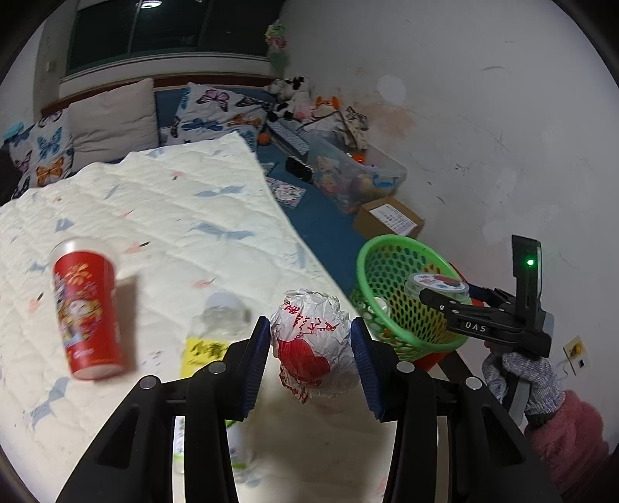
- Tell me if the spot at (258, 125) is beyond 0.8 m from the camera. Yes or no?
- Yes.
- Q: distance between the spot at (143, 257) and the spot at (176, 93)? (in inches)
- The distance from the spot at (143, 257) to the spot at (176, 93) is 57.2 in.
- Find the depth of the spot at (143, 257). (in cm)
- The spot at (143, 257) has a depth from the camera of 24.8 cm.
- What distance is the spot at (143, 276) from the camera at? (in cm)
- The distance from the camera to the spot at (143, 276) is 23.2 cm.
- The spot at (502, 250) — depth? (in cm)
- From the viewpoint of this photo, the spot at (502, 250) is 68.4 cm away.
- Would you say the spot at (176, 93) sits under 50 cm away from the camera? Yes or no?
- No.
